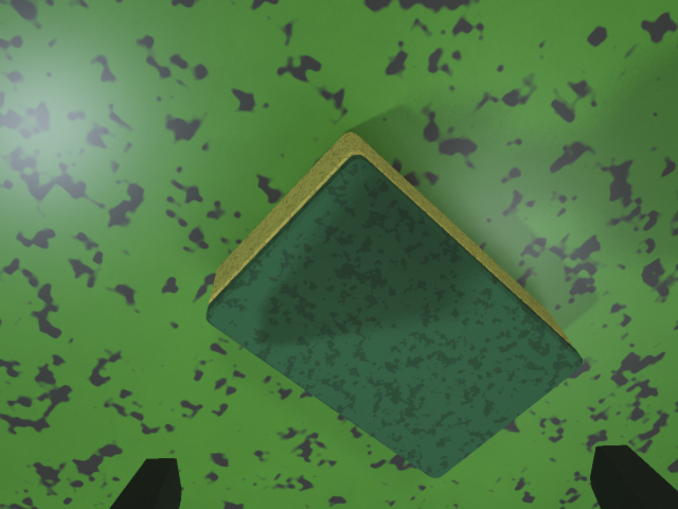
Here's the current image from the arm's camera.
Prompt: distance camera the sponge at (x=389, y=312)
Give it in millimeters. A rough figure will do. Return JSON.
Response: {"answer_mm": 167}

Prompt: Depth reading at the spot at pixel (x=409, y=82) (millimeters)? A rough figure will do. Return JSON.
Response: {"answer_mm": 168}

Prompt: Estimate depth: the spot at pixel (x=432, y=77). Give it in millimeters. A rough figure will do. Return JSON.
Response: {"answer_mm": 168}

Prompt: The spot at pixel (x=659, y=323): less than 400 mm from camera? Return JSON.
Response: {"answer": true}

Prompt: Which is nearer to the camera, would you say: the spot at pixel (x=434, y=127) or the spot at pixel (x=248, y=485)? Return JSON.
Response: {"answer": "spot at pixel (x=434, y=127)"}

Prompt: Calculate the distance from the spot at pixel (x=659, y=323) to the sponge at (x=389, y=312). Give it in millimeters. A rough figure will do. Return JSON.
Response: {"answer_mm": 105}

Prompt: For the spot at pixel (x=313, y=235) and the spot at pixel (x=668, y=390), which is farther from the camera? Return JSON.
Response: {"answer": "spot at pixel (x=668, y=390)"}

